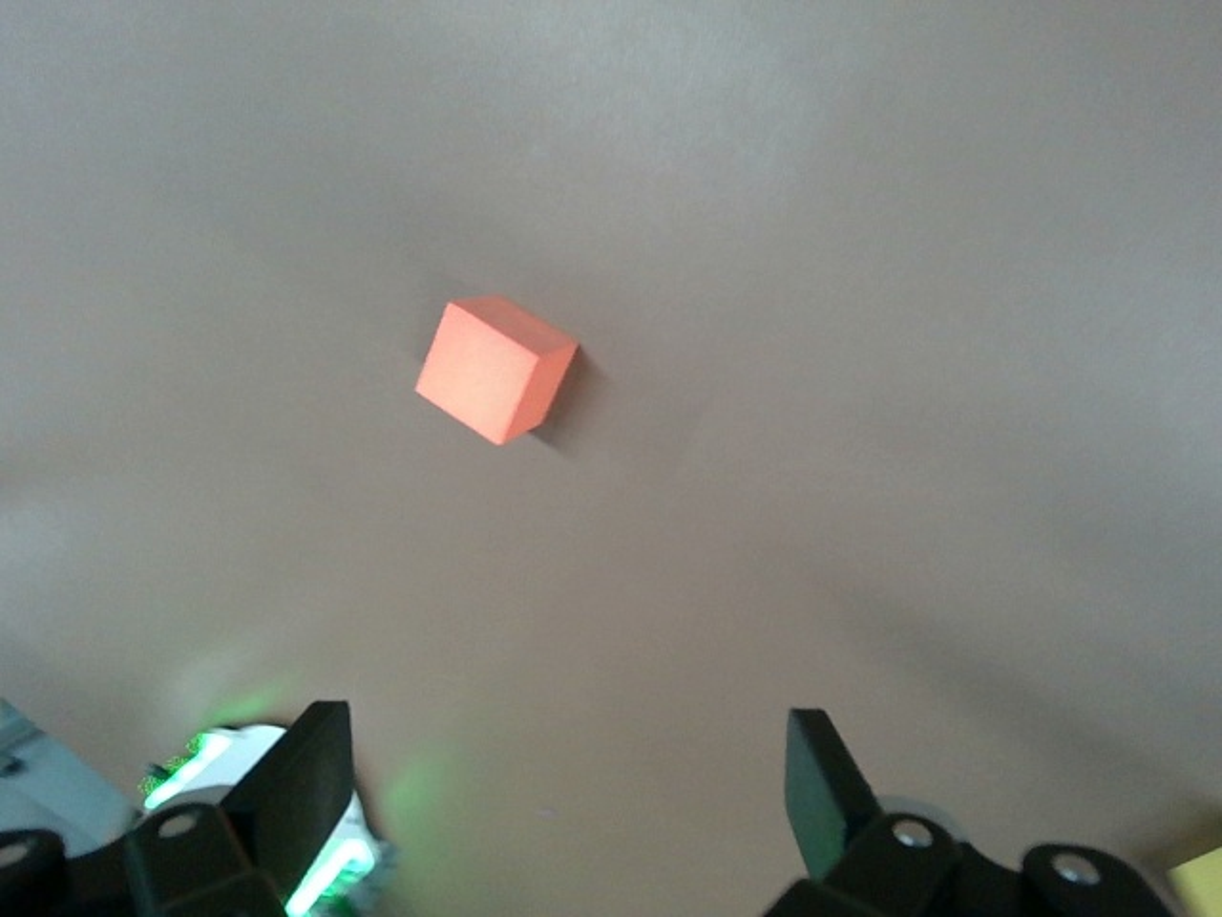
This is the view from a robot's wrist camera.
Planning a pinch grasp on the orange block: how wide is it, in centimetres? Use a full sentence. Answer: For the orange block, the width is 7.9 cm.
How far off is the orange block from whoever took this picture, in centimetres? Use a full sentence. Answer: The orange block appears at a camera distance of 41.2 cm.
